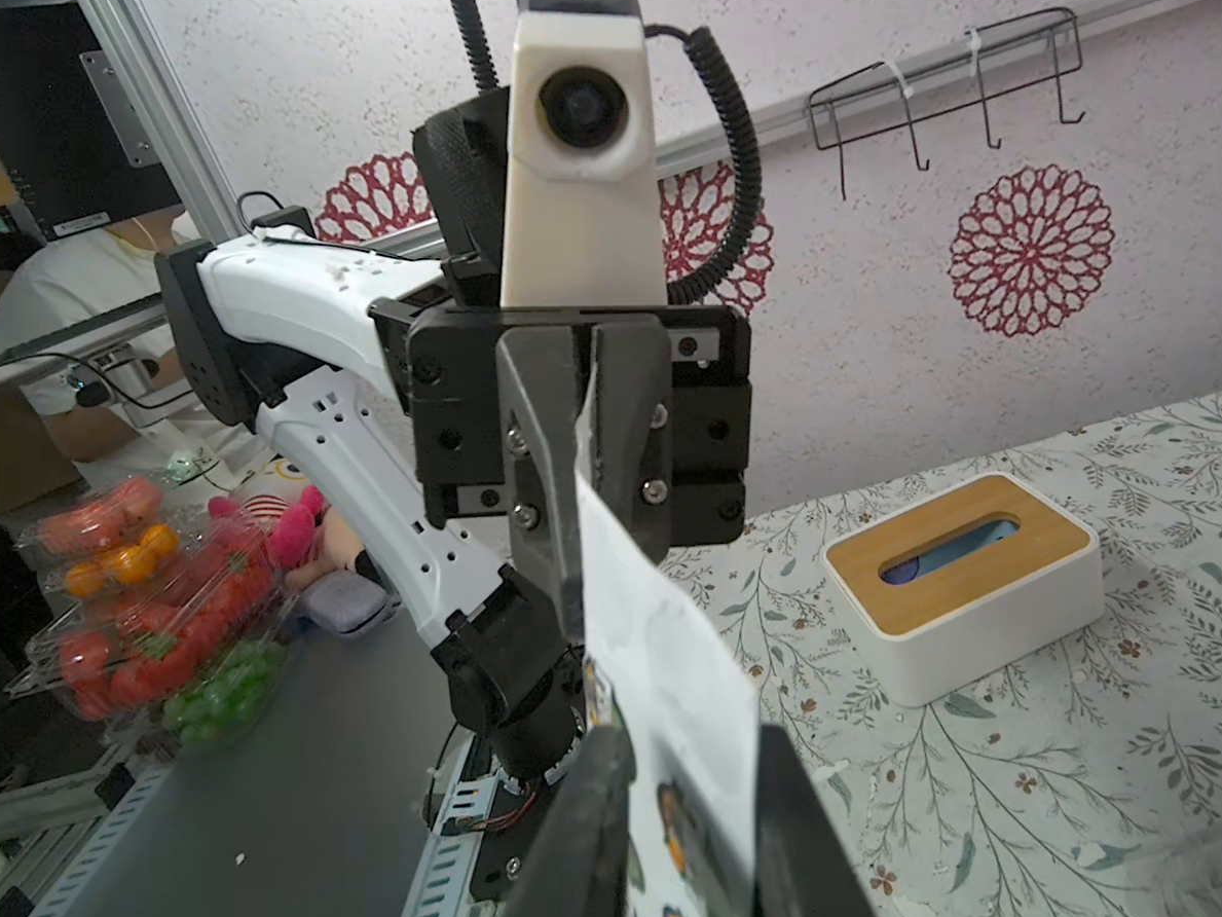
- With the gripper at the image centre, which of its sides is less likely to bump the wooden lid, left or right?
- Left
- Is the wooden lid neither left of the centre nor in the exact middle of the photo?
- Yes
